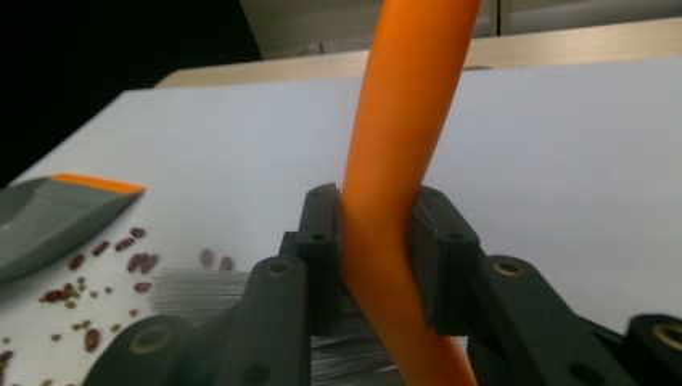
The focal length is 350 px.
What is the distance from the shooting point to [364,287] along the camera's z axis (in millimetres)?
88

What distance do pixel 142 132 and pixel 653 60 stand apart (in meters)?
0.526

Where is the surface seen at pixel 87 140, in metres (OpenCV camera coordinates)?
(-0.356, -0.072, 0.488)

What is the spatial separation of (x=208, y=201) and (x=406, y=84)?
26.5 centimetres

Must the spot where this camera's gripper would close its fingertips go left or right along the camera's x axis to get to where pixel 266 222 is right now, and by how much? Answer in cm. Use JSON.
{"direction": "left", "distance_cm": 6.5}

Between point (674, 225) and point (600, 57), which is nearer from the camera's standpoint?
point (674, 225)

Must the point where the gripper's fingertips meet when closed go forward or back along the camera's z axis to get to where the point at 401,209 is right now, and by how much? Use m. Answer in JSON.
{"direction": "back", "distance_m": 0.026}

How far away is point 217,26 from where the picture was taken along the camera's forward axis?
3.850 ft

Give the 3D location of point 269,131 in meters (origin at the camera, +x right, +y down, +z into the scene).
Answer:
(-0.072, -0.062, 0.354)

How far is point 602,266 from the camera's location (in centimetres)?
17.1

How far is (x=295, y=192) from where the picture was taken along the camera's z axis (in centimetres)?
27.8

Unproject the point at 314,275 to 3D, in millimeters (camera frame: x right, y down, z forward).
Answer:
(-6, 18, 74)

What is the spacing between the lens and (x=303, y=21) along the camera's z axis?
1.475 meters

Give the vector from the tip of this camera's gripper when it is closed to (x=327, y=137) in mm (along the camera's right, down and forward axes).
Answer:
(-21, -56, 204)

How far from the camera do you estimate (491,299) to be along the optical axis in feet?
0.205

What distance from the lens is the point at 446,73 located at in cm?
7.6

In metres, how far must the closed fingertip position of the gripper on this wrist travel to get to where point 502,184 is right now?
0.147

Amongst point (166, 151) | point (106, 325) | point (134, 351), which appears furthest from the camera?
point (166, 151)

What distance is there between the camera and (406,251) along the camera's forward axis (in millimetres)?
90

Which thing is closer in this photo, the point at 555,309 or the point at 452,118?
the point at 555,309

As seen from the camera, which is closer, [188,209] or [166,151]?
[188,209]

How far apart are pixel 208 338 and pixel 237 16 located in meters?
1.398

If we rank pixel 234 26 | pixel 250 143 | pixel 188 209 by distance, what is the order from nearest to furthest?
pixel 188 209, pixel 250 143, pixel 234 26

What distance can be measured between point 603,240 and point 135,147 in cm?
46.5

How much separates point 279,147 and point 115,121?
33.1 cm

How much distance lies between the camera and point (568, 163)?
21.9 centimetres

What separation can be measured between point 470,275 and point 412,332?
0.023 meters
